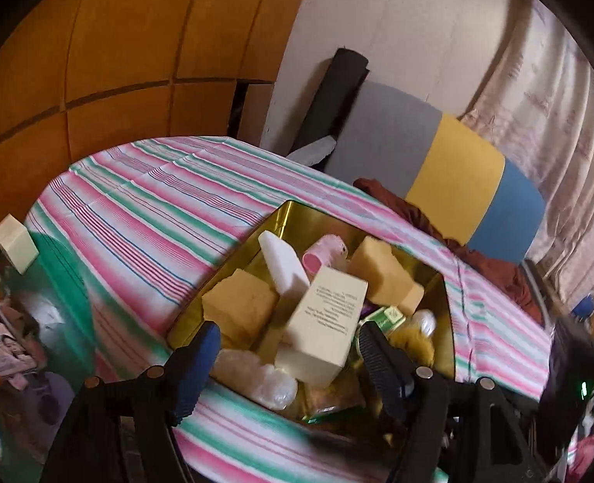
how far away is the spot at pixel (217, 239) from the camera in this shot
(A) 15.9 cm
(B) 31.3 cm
B

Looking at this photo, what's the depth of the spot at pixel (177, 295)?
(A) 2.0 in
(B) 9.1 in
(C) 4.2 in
B

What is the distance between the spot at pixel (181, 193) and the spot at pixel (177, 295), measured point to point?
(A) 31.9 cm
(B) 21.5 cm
B

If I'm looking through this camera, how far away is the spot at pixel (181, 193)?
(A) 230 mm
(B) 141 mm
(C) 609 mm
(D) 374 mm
D

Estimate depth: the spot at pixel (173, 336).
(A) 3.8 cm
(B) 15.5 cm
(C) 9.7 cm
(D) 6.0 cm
B

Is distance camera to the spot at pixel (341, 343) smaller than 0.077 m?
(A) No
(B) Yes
A

